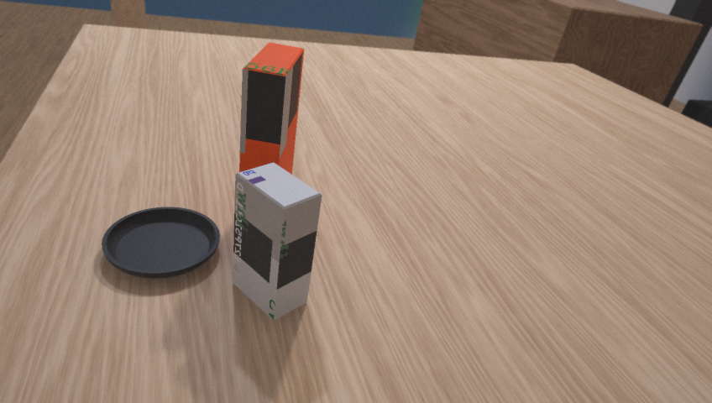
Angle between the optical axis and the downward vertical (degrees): 59
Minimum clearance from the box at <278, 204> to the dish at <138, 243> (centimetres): 1.7
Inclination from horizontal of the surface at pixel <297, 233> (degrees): 90
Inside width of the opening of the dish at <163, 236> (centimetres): 5.5
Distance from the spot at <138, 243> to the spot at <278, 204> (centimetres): 10.8
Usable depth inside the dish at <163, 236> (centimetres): 0.7
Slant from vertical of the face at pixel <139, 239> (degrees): 90
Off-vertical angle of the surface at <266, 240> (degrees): 0
